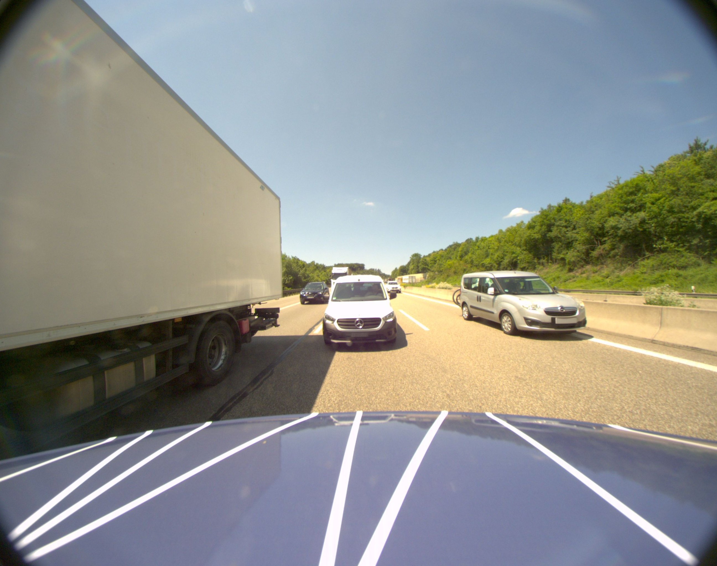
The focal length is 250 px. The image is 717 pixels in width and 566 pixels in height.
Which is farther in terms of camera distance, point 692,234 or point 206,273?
point 692,234

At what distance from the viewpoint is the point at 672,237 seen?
29513mm

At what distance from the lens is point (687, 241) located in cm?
3080

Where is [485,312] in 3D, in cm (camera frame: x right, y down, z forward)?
(403, 86, 812)

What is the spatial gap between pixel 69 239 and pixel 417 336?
712 centimetres

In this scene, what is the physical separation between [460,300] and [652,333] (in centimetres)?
502

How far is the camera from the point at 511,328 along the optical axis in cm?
685

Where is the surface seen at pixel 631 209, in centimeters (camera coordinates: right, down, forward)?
(3824, -1077, 3547)

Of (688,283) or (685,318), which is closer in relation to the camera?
(685,318)

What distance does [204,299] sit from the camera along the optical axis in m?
3.60

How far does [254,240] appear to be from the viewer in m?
5.31

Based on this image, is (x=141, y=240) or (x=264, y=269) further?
(x=264, y=269)

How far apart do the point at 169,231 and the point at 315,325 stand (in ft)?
24.6

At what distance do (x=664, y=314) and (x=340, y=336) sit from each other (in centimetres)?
715

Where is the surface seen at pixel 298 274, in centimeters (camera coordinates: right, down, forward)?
(-1382, -258, 5672)

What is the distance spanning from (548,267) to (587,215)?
36.4ft

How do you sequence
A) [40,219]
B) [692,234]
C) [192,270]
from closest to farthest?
[40,219], [192,270], [692,234]

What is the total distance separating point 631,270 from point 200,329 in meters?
47.4

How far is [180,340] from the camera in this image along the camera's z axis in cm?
337

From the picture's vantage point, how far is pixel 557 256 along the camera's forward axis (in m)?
46.2

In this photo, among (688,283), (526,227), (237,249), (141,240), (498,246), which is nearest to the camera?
(141,240)

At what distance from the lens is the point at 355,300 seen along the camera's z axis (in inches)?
323

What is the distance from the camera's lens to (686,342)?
5.11 metres
